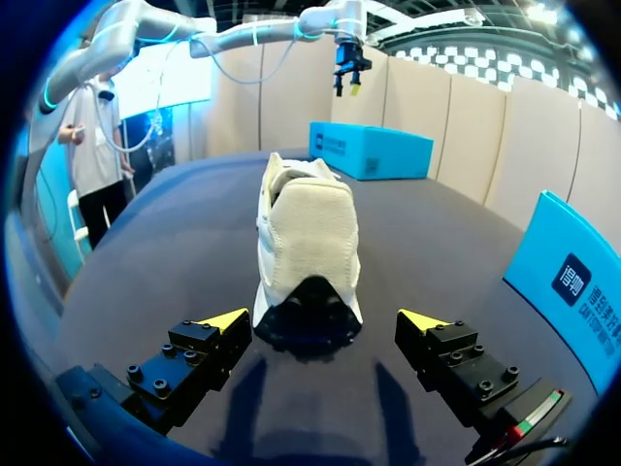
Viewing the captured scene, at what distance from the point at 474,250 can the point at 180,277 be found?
0.425 metres

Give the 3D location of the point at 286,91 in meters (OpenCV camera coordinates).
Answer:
(-0.342, -1.353, 1.506)

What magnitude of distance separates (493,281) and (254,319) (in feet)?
0.991

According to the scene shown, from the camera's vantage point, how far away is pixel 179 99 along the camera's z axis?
1.104 metres

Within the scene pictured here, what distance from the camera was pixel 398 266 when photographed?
23.7 cm

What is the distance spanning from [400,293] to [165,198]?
53.7 centimetres

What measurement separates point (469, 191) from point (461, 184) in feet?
0.464

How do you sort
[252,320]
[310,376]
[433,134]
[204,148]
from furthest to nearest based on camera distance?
[433,134], [204,148], [252,320], [310,376]

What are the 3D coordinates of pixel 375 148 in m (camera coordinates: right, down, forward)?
(0.135, -0.236, 0.482)

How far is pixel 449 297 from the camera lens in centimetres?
19.3

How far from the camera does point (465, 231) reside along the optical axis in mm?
326

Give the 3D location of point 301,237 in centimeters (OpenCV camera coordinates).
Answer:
(-1.1, -0.1, 10.2)

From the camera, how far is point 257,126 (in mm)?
1639

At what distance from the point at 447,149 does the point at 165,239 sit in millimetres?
2748

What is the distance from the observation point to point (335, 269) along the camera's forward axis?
107 millimetres

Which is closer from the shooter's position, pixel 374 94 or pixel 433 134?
pixel 374 94

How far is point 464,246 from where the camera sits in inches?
11.16

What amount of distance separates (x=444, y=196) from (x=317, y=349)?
1.711 ft

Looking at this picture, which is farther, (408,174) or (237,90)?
(237,90)

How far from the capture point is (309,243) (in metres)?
0.103

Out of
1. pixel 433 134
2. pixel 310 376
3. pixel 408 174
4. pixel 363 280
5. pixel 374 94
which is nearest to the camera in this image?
pixel 310 376

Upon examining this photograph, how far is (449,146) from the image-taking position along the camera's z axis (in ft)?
6.519

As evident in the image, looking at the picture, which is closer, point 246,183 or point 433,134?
point 246,183
